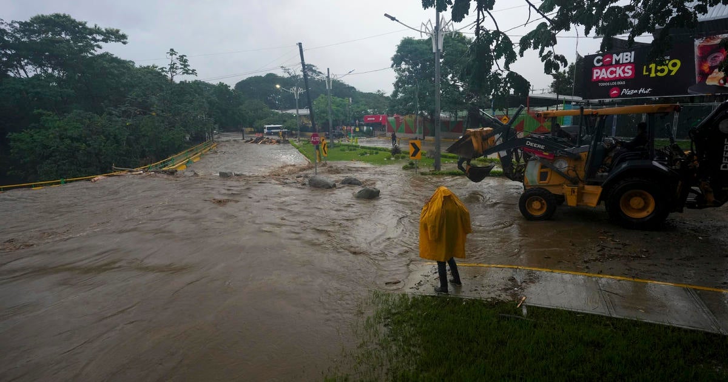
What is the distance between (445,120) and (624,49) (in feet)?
95.3

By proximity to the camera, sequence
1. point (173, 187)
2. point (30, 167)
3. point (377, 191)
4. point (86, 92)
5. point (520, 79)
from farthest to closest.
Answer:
point (86, 92)
point (30, 167)
point (173, 187)
point (377, 191)
point (520, 79)

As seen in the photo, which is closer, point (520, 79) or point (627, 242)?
point (520, 79)

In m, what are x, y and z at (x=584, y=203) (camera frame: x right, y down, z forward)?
(5.00, 0.28, 8.46)

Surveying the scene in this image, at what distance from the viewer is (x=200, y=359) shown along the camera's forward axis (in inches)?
162

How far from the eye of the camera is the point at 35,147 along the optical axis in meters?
27.8

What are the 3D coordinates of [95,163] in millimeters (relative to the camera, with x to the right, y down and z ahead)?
(-20450, -2103, 28406)

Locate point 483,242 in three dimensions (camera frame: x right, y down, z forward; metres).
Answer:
(2.60, 1.12, 8.12)

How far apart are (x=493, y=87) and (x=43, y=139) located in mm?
34060

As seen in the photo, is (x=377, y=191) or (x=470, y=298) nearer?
(x=470, y=298)

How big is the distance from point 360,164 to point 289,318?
61.8 ft

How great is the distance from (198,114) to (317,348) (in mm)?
43749

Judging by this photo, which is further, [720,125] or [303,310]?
[720,125]

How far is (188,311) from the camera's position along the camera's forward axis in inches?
207

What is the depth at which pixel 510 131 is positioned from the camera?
442 inches

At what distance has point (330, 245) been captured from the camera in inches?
328

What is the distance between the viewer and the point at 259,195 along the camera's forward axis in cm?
1412

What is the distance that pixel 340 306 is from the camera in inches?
210

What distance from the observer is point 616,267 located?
602 cm

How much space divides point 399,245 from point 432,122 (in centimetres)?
4190

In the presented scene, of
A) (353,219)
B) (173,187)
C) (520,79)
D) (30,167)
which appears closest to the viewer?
(520,79)

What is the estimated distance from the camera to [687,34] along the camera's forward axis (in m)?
18.2

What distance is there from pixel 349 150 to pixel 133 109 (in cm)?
2150
